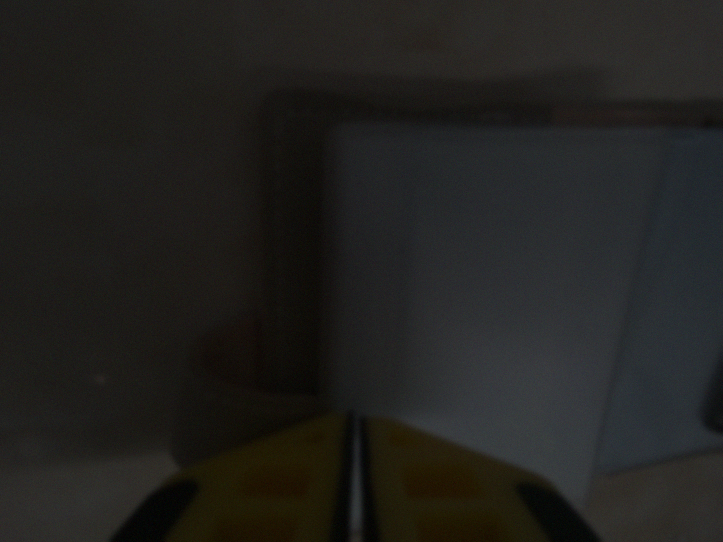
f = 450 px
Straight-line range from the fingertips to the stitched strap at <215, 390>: three centimetres.
